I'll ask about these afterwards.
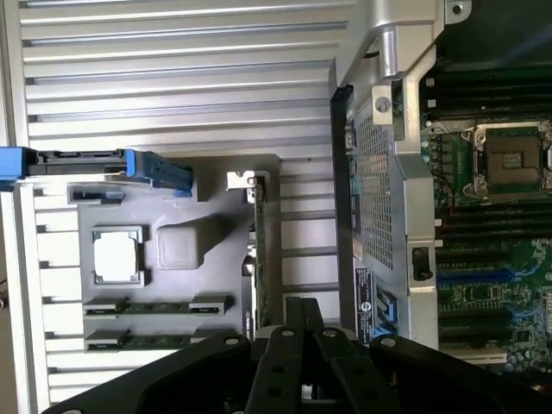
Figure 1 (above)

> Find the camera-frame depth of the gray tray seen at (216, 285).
Approx. 14.2 inches
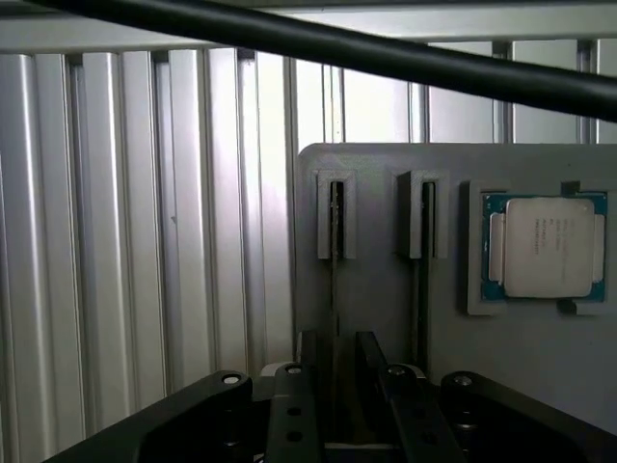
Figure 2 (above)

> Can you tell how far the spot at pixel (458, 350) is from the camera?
Approx. 6.8 inches
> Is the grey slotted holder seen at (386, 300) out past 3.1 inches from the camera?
Yep
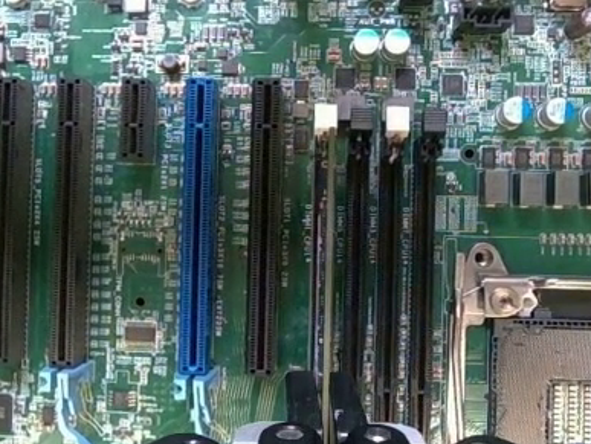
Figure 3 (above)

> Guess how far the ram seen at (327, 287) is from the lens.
Approx. 7.3 inches
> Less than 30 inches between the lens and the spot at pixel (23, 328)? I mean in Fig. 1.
Yep
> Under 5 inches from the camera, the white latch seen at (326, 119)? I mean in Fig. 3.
Nope
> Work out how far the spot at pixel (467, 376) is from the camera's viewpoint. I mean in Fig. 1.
Approx. 3.4 inches
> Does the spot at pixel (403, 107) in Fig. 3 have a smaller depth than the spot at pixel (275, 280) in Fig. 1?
Yep
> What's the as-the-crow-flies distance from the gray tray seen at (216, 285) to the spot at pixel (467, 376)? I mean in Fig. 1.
Approx. 11.7 inches
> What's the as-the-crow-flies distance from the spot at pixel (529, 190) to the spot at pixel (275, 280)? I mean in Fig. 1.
Approx. 10.9 inches
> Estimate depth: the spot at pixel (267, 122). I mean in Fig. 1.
Approx. 14.4 inches
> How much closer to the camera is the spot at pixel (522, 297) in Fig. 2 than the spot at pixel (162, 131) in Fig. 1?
8.1 inches
